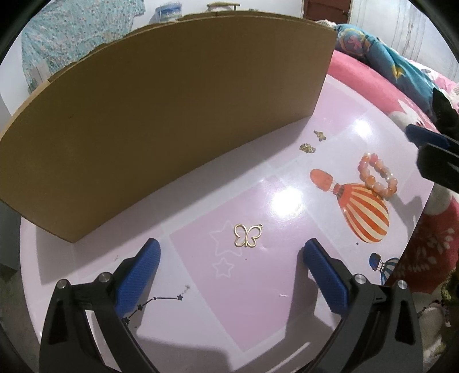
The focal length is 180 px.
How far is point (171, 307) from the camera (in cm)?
9.4
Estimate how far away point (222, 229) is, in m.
0.121
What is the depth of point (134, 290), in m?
0.068
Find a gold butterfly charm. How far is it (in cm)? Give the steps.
Position in the image: (246, 244)
Endpoints: (235, 235), (260, 235)
Size in the image = 260 - 235 = 25 px
Real size ≈ 1.7 cm
Distance = focal length · real size / size in the image = 180 · 1.7 / 25 = 12.2 cm
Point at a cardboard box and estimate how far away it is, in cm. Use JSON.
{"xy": [165, 99], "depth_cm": 7.8}
